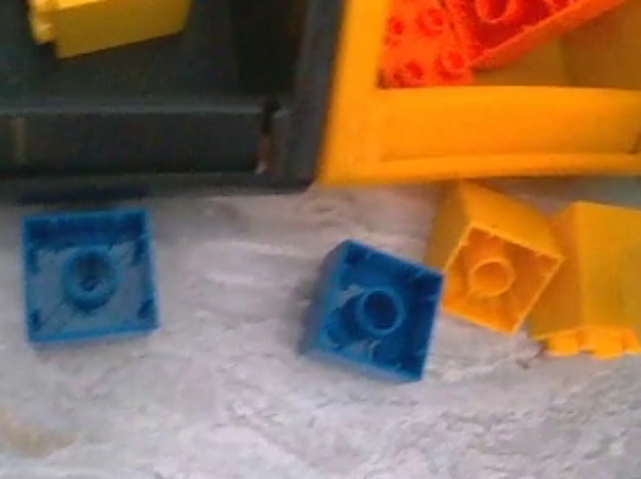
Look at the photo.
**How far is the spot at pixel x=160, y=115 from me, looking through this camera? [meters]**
0.194 meters

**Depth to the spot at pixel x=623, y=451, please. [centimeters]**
26.1 centimeters

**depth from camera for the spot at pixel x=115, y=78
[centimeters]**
23.8 centimeters

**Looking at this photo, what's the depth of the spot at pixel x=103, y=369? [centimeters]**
22.1 centimeters

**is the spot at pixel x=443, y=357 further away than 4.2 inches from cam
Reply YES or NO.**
YES

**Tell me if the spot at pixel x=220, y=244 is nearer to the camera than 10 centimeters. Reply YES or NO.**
NO

